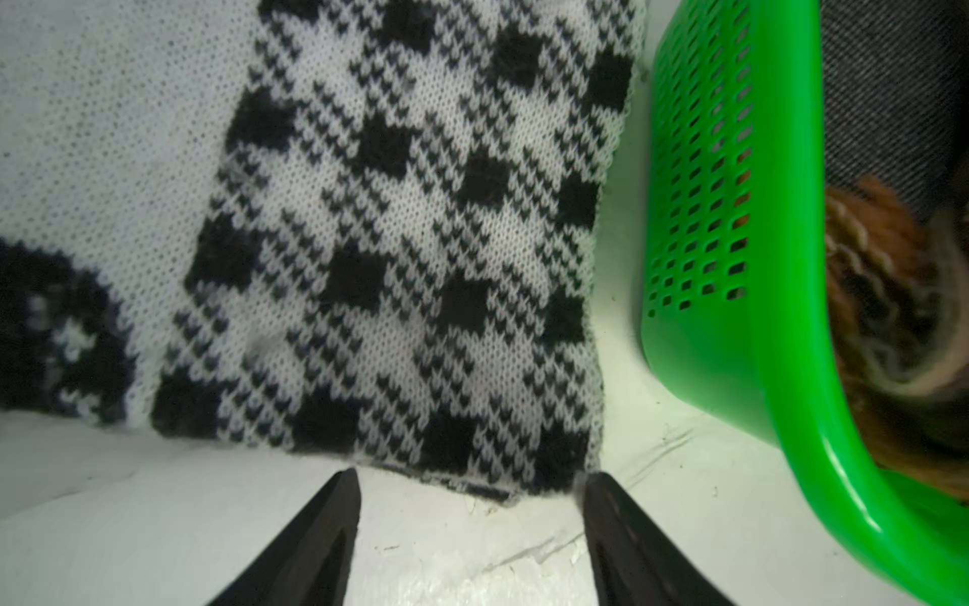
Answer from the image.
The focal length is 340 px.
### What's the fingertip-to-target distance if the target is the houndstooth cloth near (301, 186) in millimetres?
104 mm, roughly.

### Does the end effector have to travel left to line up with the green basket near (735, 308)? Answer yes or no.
No.

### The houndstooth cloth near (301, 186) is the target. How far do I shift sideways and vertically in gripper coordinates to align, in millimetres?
It's 58 mm left and 69 mm up.

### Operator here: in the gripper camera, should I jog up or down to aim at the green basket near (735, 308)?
Up, in the camera frame.

